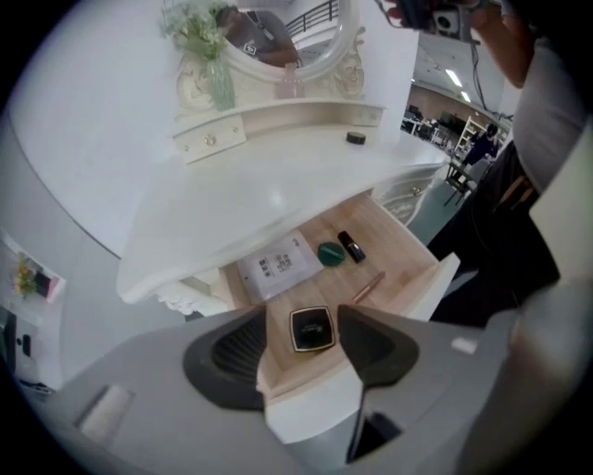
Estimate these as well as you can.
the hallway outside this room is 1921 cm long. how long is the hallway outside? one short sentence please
the hallway outside is 1921 cm long.
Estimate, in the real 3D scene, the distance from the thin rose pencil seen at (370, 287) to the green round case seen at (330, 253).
4.1 inches
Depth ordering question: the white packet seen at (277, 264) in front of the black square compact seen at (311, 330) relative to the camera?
no
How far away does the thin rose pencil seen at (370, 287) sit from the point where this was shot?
9.9 inches
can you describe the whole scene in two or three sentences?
a gripper is reaching toward an open drawer in a white dressing table, with a few small items and a white packet inside. a mirror and a vase of flowers are at the back of the table. someone is standing on the right, and there's an office-like room behind them.
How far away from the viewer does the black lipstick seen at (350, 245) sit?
11.5 inches
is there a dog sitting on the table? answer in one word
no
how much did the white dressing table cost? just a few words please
can't tell from the photo
